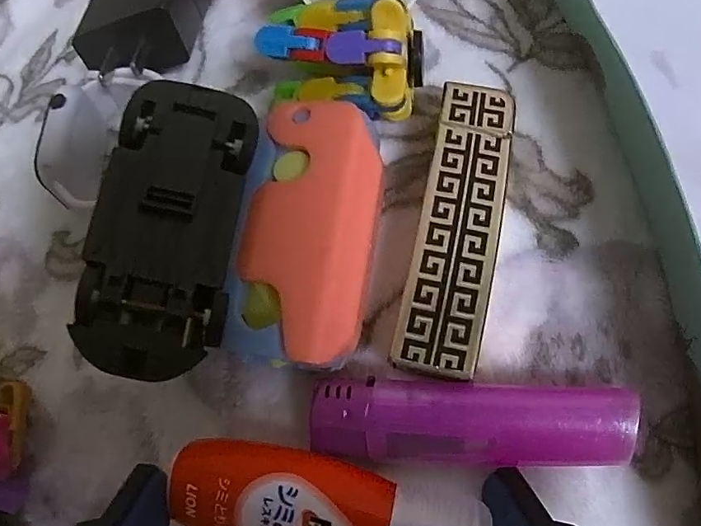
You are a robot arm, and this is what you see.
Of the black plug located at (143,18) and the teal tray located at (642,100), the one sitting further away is the black plug.
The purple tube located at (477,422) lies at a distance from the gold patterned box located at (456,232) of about 4.5 centimeters.
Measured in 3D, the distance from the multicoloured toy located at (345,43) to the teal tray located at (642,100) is 7.5 centimeters.
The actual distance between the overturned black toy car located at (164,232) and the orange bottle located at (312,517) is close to 7.0 centimeters.
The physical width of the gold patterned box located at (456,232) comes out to 2.0 centimeters.
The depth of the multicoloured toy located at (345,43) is 11.2 centimeters.
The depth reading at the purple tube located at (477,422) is 10.8 centimeters.
